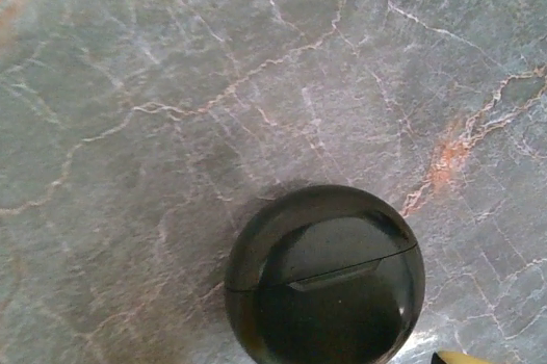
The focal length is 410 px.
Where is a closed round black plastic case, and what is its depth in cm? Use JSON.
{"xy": [324, 285], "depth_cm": 8.7}
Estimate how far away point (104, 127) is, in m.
0.091
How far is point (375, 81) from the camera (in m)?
0.108
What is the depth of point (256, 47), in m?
0.098
